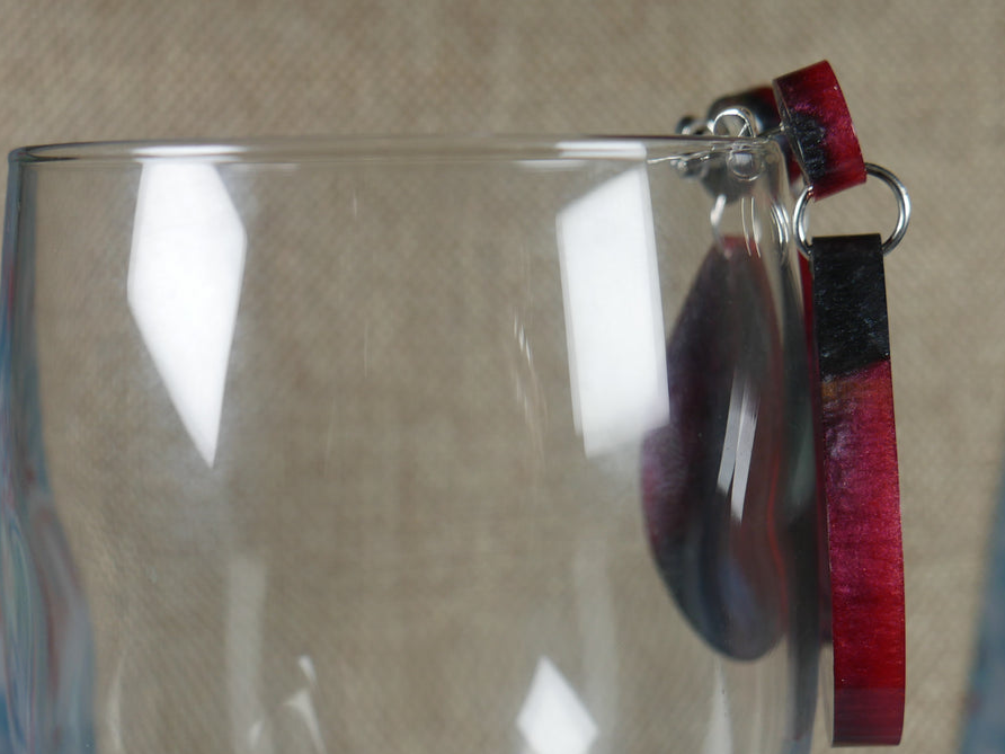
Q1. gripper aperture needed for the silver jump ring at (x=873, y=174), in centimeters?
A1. 1.0 cm.

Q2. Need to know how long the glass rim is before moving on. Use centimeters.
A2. 5.8 cm.

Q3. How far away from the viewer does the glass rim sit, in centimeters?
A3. 19.2 cm.

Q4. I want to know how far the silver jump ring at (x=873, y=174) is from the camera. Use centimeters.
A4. 21.4 cm.

